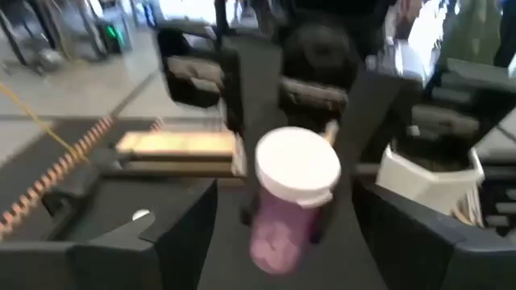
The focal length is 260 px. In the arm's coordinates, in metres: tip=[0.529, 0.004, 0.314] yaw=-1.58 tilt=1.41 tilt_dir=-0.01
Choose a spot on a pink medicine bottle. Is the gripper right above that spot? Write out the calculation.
Pink medicine bottle: pixel (298, 165)
Going straight down, the gripper lands at: (284, 193)
Offset right in the image ≈ 0.003 m
Offset up in the image ≈ -0.014 m, ignoring height (the point only appears above the landing spot because of the viewpoint)
Image right, in the arm's axes = (cos(yaw), sin(yaw)) = (cos(-1.58), sin(-1.58)) = (-0.009, -1.000)
Image up, in the arm's axes = (-sin(yaw), cos(yaw)) = (1.000, -0.009)
Move = offset right * image right + offset up * image up = 0.003 * (-0.009, -1.000) + (-0.014) * (1.000, -0.009) = (-0.014, -0.003) m
Goal = tip + move = (0.529, 0.004) + (-0.014, -0.003) = (0.515, 0.001) m
Distance to move = sqrt((-0.014)^2 + (-0.003)^2) = 0.014 m
Lined up (within 0.02 m)? 0.014 < 0.02, so yes
